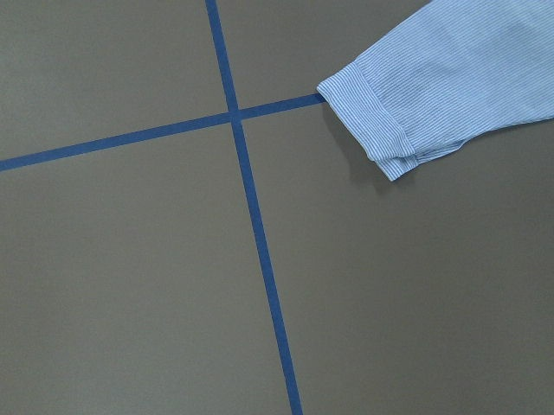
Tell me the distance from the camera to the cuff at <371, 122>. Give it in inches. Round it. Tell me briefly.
Close to 15 in.

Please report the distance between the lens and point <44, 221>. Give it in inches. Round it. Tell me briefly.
Around 15 in.

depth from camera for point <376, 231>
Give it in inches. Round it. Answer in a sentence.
I'd estimate 15 in.

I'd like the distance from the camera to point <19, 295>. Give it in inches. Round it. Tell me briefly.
15 in, roughly.

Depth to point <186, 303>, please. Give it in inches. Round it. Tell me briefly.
Depth: 15 in.

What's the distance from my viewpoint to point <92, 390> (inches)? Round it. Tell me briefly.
Close to 15 in.

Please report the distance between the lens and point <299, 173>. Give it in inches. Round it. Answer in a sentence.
I'd say 15 in.

